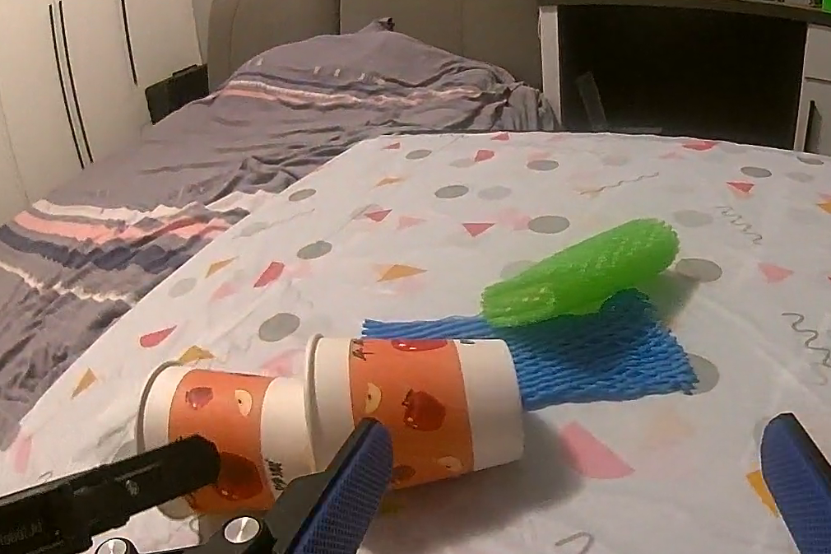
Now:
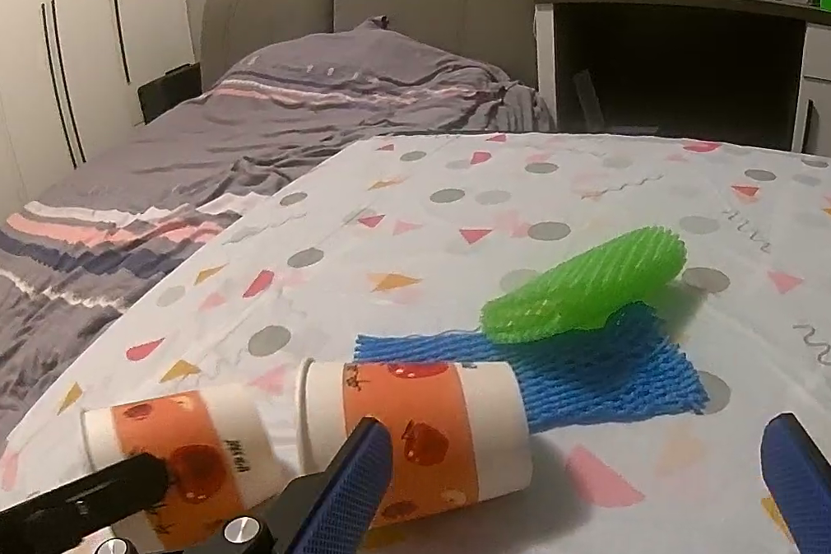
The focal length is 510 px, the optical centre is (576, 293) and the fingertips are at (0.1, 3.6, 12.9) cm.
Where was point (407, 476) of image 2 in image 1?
[406, 442]
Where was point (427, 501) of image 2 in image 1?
[425, 467]
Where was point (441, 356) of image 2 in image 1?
[441, 335]
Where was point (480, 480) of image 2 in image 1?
[475, 450]
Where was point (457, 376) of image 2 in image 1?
[456, 353]
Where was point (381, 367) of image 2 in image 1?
[385, 342]
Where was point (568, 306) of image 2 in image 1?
[564, 293]
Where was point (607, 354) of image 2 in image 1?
[600, 337]
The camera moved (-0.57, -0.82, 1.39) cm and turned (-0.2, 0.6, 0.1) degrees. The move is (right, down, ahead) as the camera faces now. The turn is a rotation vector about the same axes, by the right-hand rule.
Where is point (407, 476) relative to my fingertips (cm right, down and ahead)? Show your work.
Same point in image 1: (406, 442)
Lens distortion: too large to triangulate
Depth ≈ 15.4 cm
Right of the camera ≈ -5.6 cm
Down from the camera ≈ 6.0 cm
From the fingertips = (right, down, depth) − fingertips = (-5.6, 6.0, 15.4) − (0.1, 3.6, 12.9) = (-5.7, 2.4, 2.5) cm
If I closed now, would that point be between the fingertips? no
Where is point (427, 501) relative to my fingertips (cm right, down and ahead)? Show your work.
Same point in image 1: (425, 467)
Lens distortion: too large to triangulate
Depth ≈ 16.1 cm
Right of the camera ≈ -5.2 cm
Down from the camera ≈ 7.2 cm
From the fingertips = (right, down, depth) − fingertips = (-5.2, 7.2, 16.1) − (0.1, 3.6, 12.9) = (-5.3, 3.6, 3.2) cm
If I closed now, would that point be between the fingertips? no
